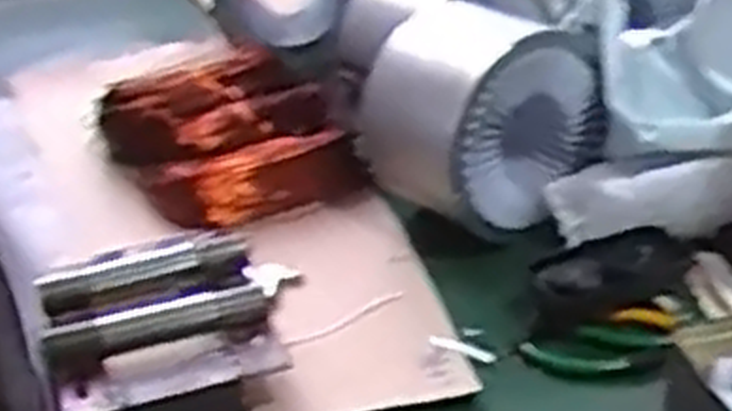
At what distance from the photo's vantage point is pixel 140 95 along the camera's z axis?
1122mm

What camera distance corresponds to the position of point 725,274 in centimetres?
87.7

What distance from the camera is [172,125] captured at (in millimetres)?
1070

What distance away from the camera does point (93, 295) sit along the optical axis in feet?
2.699

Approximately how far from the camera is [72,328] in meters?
0.787

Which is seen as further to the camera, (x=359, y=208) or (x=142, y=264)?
(x=359, y=208)

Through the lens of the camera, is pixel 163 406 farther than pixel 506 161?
No

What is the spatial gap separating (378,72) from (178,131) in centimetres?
23.9

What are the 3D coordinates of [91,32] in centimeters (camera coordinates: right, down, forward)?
(-33.7, -21.2, 154.8)

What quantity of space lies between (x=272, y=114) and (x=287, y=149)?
4.4cm

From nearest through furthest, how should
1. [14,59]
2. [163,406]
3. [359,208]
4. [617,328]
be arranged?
[163,406], [617,328], [359,208], [14,59]

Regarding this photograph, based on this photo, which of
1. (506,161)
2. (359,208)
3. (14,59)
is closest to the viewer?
(506,161)

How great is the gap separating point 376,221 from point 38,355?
12.30 inches

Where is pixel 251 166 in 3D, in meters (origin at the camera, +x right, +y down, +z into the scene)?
(-0.095, -0.032, 1.044)

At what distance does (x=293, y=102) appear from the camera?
1.101 m

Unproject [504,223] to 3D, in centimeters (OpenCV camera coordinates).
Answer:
(10.3, 1.3, 92.7)

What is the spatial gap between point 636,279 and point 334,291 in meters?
0.212

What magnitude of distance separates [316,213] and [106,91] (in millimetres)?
254

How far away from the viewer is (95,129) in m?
1.158

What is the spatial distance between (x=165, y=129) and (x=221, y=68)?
0.101m

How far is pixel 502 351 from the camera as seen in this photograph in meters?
0.800

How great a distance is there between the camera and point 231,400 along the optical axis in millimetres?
742

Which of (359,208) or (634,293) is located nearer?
(634,293)
